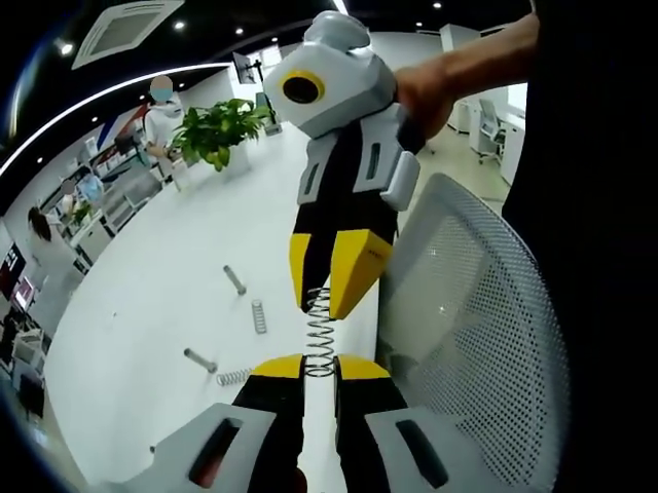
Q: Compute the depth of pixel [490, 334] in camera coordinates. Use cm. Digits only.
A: 13.1
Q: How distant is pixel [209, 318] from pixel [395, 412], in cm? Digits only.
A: 33.1
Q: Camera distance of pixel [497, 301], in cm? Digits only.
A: 13.3
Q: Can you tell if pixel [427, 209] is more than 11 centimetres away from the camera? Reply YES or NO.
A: YES
